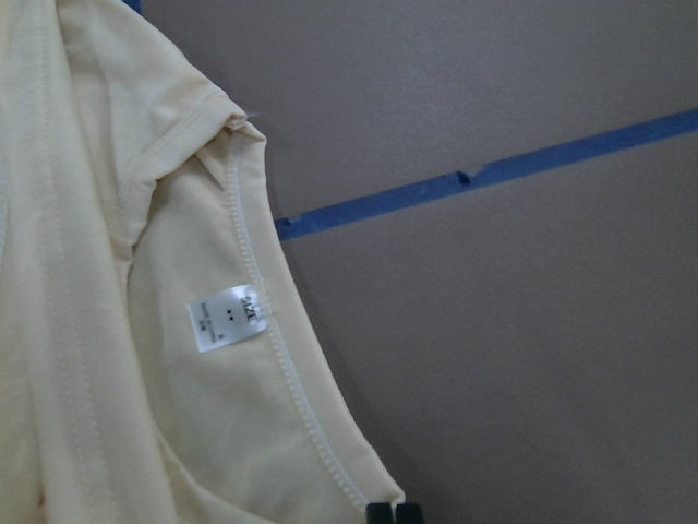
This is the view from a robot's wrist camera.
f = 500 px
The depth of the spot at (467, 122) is 22.1 centimetres.
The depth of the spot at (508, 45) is 23.5 centimetres.
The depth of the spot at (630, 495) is 16.6 centimetres.
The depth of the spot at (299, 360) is 17.7 centimetres.
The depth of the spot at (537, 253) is 19.8 centimetres.
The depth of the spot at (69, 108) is 21.4 centimetres.
